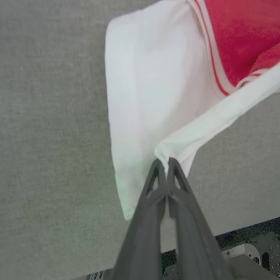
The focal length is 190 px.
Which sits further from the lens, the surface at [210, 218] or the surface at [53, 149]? The surface at [210, 218].
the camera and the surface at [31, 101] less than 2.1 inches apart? Nope.
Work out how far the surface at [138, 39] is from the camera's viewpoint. 5 inches.
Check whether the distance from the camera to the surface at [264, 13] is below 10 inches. Yep.
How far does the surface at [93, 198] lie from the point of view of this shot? 6 inches.
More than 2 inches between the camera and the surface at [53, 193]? Yep.
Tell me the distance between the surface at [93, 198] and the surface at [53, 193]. 1 inch.
